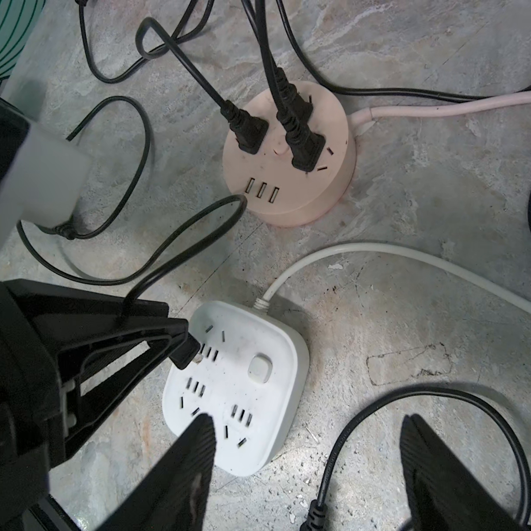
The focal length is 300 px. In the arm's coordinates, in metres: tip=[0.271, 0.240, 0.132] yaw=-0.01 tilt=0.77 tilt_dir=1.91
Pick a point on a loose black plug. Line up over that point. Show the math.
Loose black plug: at (312, 512)
Going straight down, the gripper lands at: (360, 384)
Offset right in the image ≈ -0.031 m
Offset up in the image ≈ -0.072 m
Image right, in the arm's axes = (cos(yaw), sin(yaw)) = (cos(-0.01), sin(-0.01)) = (1.000, -0.010)
Image up, in the arm's axes = (-sin(yaw), cos(yaw)) = (0.010, 1.000)
Move = offset right · image right + offset up · image up = -0.031 · (1.000, -0.010) + (-0.072) · (0.010, 1.000) = (-0.032, -0.072) m
New position = tip + move = (0.271, 0.240) + (-0.032, -0.072) = (0.239, 0.168) m
Distance to move = √((-0.032)² + (-0.072)²) = 0.079 m
Lined up before the move (within 0.02 m)? 0.079 ≥ 0.02, so no
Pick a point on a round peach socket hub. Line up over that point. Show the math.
Round peach socket hub: at (330, 193)
Going straight down, the gripper lands at: (360, 384)
Offset right in the image ≈ -0.014 m
Offset up in the image ≈ 0.130 m
Image right, in the arm's axes = (cos(yaw), sin(yaw)) = (cos(-0.01), sin(-0.01)) = (1.000, -0.010)
Image up, in the arm's axes = (-sin(yaw), cos(yaw)) = (0.010, 1.000)
Move = offset right · image right + offset up · image up = -0.014 · (1.000, -0.010) + 0.130 · (0.010, 1.000) = (-0.013, 0.130) m
New position = tip + move = (0.271, 0.240) + (-0.013, 0.130) = (0.258, 0.370) m
Distance to move = √((-0.013)² + 0.130²) = 0.131 m
Lined up before the move (within 0.02 m)? 0.131 ≥ 0.02, so no
